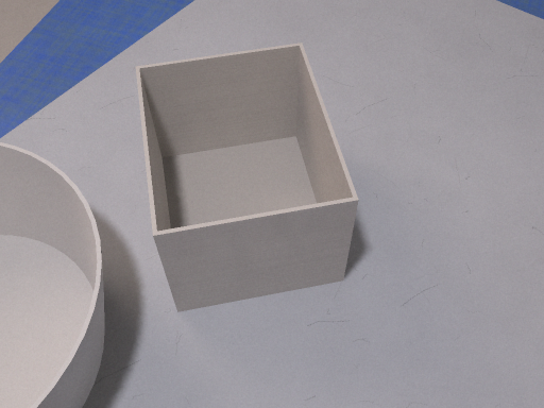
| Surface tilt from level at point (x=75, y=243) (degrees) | 77 deg |
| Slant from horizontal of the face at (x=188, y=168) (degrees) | 0 deg |
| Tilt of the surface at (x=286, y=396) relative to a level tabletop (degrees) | 0 deg |
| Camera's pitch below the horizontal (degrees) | 54 deg |
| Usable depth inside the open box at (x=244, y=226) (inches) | 2.5 inches |
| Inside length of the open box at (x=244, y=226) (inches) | 3.6 inches |
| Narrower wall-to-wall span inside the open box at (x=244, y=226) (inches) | 3.0 inches |
